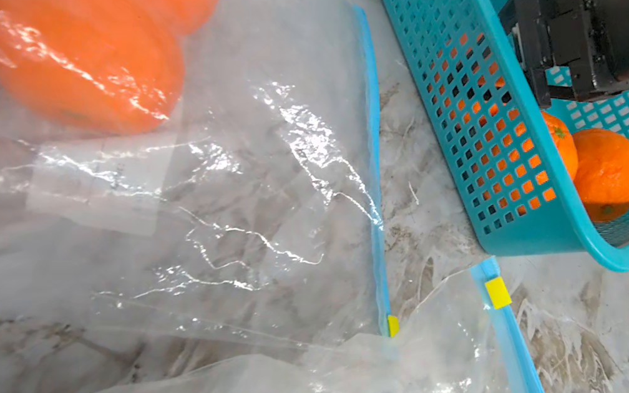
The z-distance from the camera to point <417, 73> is 34 cm.
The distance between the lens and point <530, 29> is 23 cm.
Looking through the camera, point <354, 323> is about 25 cm away.
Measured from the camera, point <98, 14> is 18 cm away.
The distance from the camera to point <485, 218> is 29 cm.
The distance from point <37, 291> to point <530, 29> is 28 cm.
